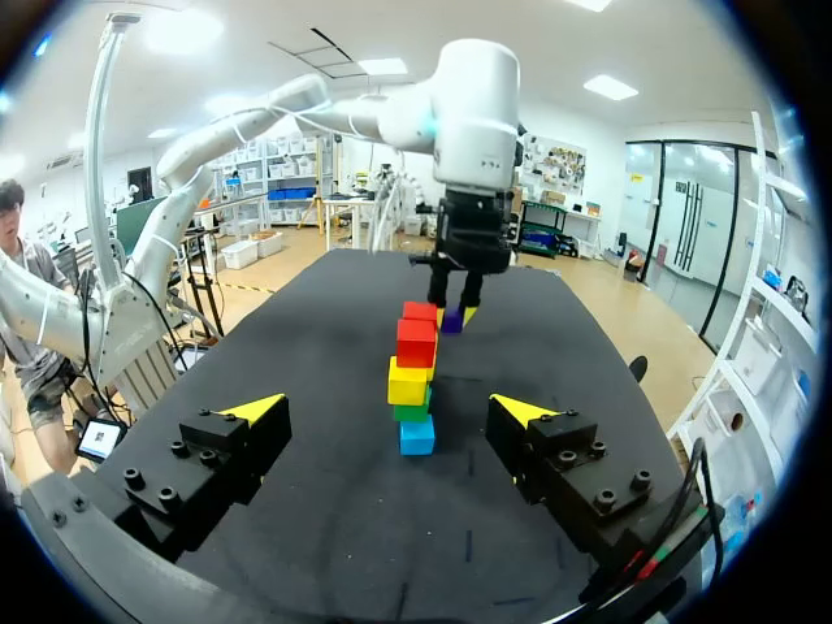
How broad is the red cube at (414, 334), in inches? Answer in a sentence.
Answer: The span of the red cube at (414, 334) from edge to edge is 1.1 in.
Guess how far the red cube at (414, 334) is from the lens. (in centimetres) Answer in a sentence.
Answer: The distance from the camera to the red cube at (414, 334) is 21.6 cm.
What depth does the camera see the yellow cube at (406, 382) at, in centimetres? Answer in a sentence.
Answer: The depth of the yellow cube at (406, 382) is 21.1 cm.
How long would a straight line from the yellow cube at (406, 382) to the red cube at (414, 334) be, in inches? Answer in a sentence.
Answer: The direct distance between the yellow cube at (406, 382) and the red cube at (414, 334) works out to 1.5 in.
